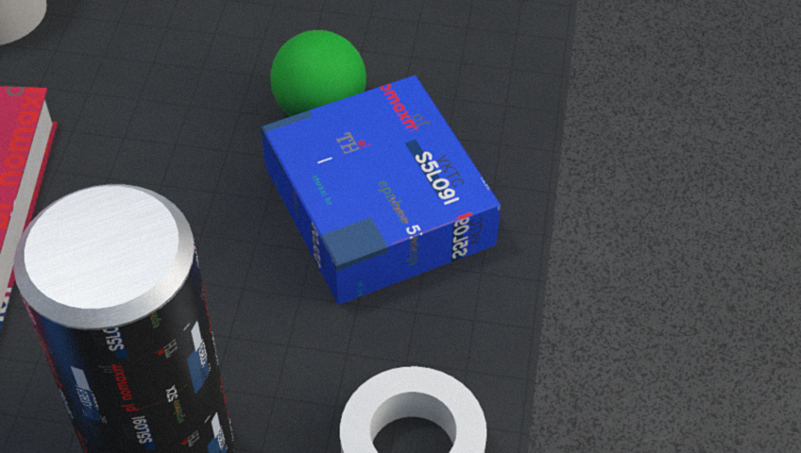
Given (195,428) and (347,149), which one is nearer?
(195,428)

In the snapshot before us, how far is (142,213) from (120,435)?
0.259 ft

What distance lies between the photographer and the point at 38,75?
0.607m

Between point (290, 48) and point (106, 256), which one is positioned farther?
point (290, 48)

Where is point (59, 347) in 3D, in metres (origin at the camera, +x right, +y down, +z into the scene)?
(-0.101, 0.036, 0.382)

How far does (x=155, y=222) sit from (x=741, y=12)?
53.01 inches

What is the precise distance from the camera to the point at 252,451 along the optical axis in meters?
0.488

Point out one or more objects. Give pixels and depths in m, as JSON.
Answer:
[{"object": "ball", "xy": [315, 72], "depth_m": 0.556}, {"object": "box", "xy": [380, 188], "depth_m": 0.530}]

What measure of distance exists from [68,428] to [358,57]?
202 mm

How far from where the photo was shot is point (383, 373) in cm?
48.8

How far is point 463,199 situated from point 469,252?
0.090 feet

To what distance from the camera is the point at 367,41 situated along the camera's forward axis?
2.042 feet

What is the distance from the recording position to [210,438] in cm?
44.7

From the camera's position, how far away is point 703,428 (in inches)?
49.29

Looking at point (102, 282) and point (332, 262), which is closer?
point (102, 282)

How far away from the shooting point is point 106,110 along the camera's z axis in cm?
59.4

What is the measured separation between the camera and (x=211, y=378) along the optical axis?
428 millimetres

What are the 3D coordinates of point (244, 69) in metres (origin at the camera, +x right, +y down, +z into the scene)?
(-0.074, -0.074, 0.611)
